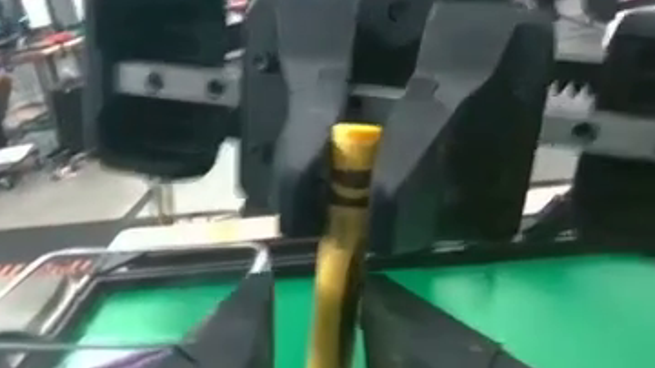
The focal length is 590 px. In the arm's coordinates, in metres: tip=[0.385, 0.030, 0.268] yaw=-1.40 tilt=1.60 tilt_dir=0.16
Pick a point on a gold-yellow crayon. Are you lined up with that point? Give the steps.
Gold-yellow crayon: at (328, 317)
Where the gripper would land if lowered vertically: (320, 299)
Gap right in the picture ≈ 0.000 m
Gap up in the picture ≈ -0.005 m
Picture right, in the arm's axes = (cos(yaw), sin(yaw)) = (cos(-1.40), sin(-1.40)) = (0.170, -0.985)
Picture up, in the arm's axes = (-sin(yaw), cos(yaw)) = (0.985, 0.170)
Move = gap right × picture right + gap up × picture up = 0.000 × (0.170, -0.985) + (-0.005) × (0.985, 0.170) = (-0.005, -0.001) m
Target = tip + move = (0.385, 0.030) + (-0.005, -0.001) = (0.380, 0.029) m
Length of the move = √((-0.005)² + (-0.001)²) = 0.005 m
Lined up (within 0.02 m)? 0.005 < 0.02, so yes
